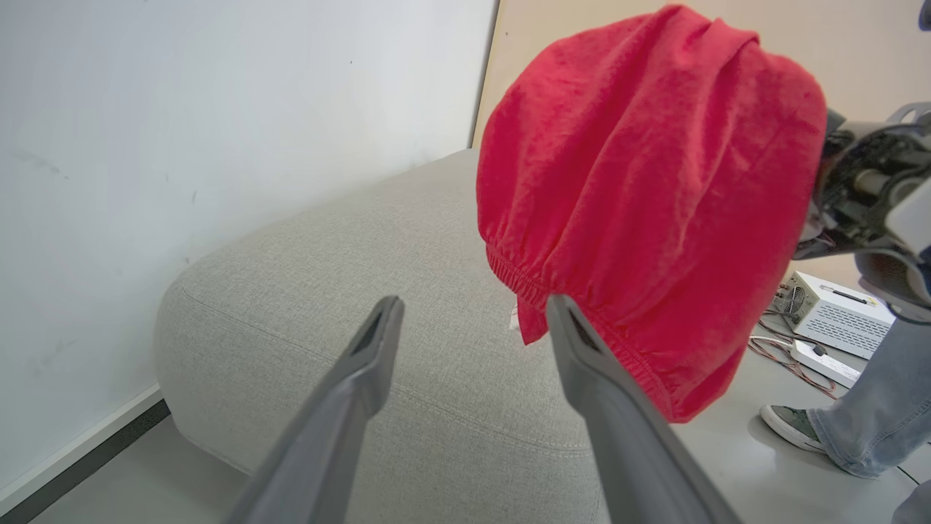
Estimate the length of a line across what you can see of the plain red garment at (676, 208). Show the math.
Actual size ~ 14.9 cm
Edge pixels: (490, 116), (787, 264)
Apparent size = sqrt((787 - 490)**2 + (264 - 116)**2) = 332 px
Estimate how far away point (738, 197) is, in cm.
14.5
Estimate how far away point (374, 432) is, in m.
0.329
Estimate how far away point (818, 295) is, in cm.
113.0
